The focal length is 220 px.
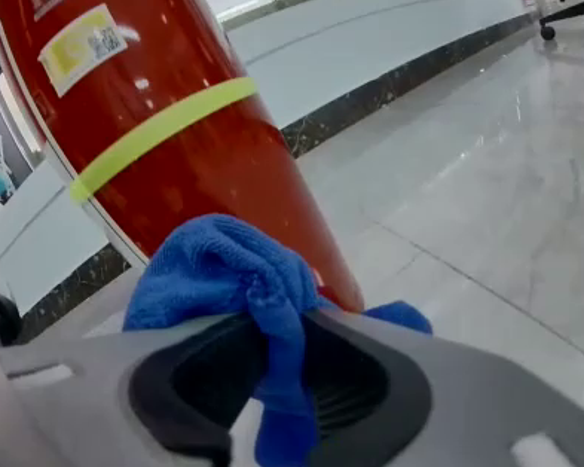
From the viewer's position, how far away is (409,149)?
36.1 cm

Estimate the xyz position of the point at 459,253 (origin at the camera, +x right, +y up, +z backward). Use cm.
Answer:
(15.5, -2.3, -18.2)

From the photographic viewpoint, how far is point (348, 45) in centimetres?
50.5

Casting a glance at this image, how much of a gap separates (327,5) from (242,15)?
26.2 centimetres

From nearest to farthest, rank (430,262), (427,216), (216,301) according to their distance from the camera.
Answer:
(216,301) → (430,262) → (427,216)

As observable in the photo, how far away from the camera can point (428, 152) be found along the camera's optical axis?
321mm

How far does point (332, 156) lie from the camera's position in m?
0.50

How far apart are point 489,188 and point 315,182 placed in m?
0.30

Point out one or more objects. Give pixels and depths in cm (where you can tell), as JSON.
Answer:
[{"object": "extinguisher", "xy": [135, 98]}, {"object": "cloth", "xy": [217, 269], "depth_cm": 9.2}]

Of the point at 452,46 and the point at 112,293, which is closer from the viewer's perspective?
the point at 112,293

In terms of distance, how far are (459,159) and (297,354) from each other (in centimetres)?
33.4

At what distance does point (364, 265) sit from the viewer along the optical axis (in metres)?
0.23

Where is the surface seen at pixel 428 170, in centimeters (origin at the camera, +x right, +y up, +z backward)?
(20.2, 8.7, -29.1)

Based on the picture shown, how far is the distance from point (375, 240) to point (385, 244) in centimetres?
1.5

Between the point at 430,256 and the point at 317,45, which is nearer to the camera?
the point at 430,256

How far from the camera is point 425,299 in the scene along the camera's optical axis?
0.17m

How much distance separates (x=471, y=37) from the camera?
2.017 feet

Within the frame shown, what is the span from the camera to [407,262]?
0.680 ft
